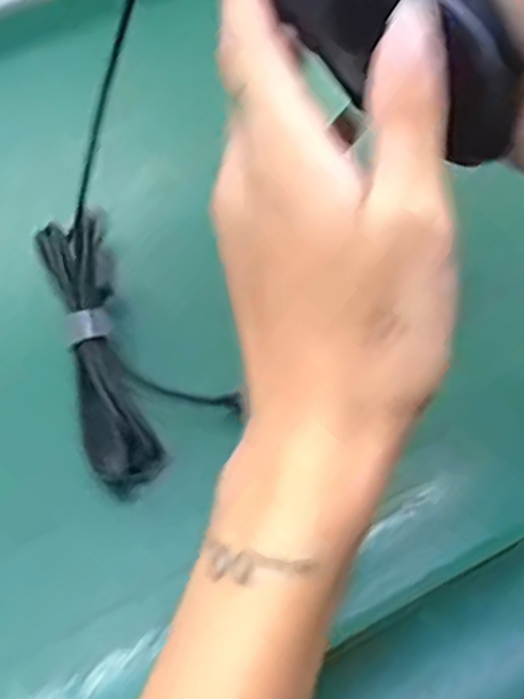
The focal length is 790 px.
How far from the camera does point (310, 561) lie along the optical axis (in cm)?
20.6

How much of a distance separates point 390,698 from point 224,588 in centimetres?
10.4

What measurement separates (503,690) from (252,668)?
12.3 centimetres

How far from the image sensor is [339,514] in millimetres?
209

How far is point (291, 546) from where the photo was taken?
20.6 cm

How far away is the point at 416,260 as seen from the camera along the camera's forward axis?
20.6cm

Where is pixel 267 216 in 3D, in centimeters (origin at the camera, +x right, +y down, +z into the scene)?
(0.1, -3.6, 21.7)

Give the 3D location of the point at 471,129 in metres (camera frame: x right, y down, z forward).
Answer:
(0.075, -0.079, 0.290)

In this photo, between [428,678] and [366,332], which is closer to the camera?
[366,332]

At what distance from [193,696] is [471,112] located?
0.700ft

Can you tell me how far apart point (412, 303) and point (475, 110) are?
11.0 cm

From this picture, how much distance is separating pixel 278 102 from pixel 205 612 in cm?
14.2

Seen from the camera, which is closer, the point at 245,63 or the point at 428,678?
the point at 245,63

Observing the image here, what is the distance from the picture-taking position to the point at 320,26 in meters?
0.245

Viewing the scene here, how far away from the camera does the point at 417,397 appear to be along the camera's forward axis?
0.695 ft

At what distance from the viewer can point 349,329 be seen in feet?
0.690

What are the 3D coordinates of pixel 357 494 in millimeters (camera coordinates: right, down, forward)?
(25, 39, 211)

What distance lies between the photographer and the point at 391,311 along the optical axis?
20.9 centimetres

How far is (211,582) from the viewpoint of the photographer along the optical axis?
0.719 feet

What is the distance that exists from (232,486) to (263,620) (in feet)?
0.129
